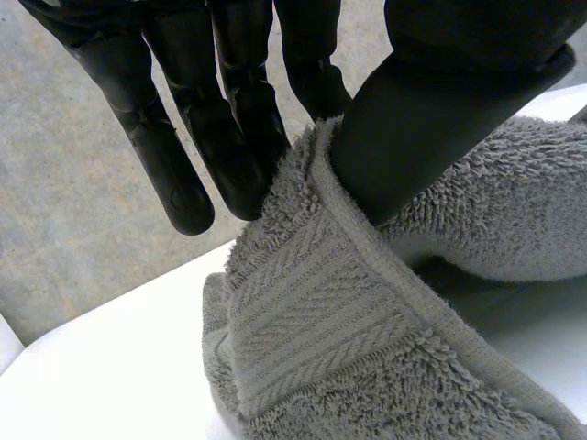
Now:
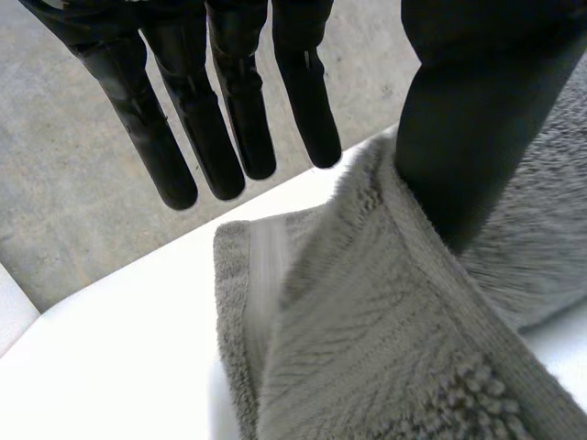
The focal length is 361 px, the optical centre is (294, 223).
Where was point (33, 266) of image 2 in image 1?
[20, 298]
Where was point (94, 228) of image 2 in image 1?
[84, 262]
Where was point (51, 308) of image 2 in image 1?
[36, 341]
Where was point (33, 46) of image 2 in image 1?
[36, 87]
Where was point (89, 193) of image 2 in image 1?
[81, 228]
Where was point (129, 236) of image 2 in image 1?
[118, 270]
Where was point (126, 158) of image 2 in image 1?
[119, 194]
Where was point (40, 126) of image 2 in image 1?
[37, 163]
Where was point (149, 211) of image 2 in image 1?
[139, 246]
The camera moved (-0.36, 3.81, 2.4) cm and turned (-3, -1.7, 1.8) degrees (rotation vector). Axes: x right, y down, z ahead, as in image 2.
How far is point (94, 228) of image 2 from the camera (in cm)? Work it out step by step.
Same point in image 1: (84, 262)
Lens distortion: small
Without the rotation = (84, 262) rotated by (3, 1.7, -1.8) degrees = (100, 249)
Disparity in y = 249 - 228 = 21 px
Pixels from centre = 249 - 223 = 26 px
Depth = (focal length · move down - pixels from centre · move ahead) / disparity = (361 · 3.81 - 26 · 2.4) / 21 = (1375.41 - 62.4) / 21 = 1313.01 / 21 = 62.5 cm
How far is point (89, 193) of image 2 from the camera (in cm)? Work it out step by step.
Same point in image 1: (81, 228)
Lens distortion: small
Without the rotation = (81, 228) rotated by (3, 1.7, -1.8) degrees = (95, 216)
Disparity in y = 216 - 193 = 23 px
Pixels from centre = 216 - 223 = -7 px
Depth = (focal length · move down - pixels from centre · move ahead) / disparity = (361 · 3.81 - (-7) · 2.4) / 23 = (1375.41 - (-16.8)) / 23 = 1392.21 / 23 = 60.5 cm
